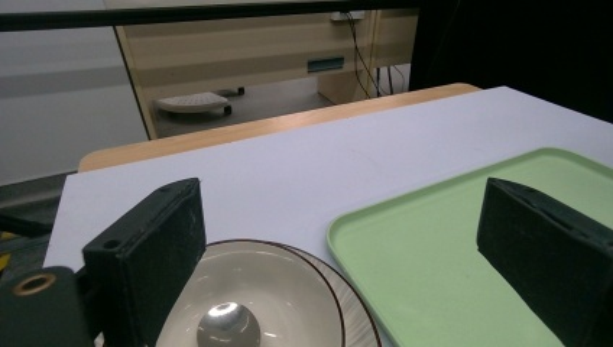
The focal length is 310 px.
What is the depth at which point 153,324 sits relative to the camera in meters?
0.07

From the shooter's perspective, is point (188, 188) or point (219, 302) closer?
point (188, 188)

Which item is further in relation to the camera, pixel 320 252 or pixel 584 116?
pixel 584 116

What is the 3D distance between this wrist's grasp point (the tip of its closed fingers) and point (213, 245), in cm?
11.2

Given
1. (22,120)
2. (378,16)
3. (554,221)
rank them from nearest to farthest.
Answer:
1. (554,221)
2. (22,120)
3. (378,16)

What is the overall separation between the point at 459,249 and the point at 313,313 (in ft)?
0.57

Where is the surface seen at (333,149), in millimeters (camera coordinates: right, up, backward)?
(36, 33, -436)

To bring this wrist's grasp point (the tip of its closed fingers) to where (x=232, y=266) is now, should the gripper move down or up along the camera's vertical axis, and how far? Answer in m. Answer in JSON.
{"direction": "down", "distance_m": 0.051}

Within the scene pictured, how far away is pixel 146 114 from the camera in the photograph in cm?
131.6

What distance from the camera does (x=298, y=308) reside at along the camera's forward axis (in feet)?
0.62

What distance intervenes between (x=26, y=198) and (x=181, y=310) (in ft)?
4.93

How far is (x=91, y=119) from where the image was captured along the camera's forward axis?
3.977ft

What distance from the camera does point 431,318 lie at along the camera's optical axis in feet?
0.76

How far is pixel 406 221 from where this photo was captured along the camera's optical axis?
31.7 cm

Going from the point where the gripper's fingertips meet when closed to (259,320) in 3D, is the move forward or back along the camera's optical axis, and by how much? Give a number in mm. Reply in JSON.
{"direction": "forward", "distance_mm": 82}

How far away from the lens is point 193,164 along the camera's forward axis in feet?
1.31

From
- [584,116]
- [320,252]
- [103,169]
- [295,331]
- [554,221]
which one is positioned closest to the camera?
[554,221]

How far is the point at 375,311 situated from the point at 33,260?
4.119 ft

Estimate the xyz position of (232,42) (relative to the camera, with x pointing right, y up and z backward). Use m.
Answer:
(-0.322, 0.563, -1.344)

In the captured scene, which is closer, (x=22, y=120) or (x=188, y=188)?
(x=188, y=188)

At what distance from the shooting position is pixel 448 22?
1317 millimetres

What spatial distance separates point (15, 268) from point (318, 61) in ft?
4.69

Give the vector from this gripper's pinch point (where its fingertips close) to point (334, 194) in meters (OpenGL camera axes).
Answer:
(0.022, -0.016, -0.242)

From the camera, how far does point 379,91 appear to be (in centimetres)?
189.2

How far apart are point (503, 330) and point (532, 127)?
399 millimetres

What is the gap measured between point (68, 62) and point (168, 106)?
66.3cm

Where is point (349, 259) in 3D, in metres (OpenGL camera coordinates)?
(0.037, -0.075, -0.276)
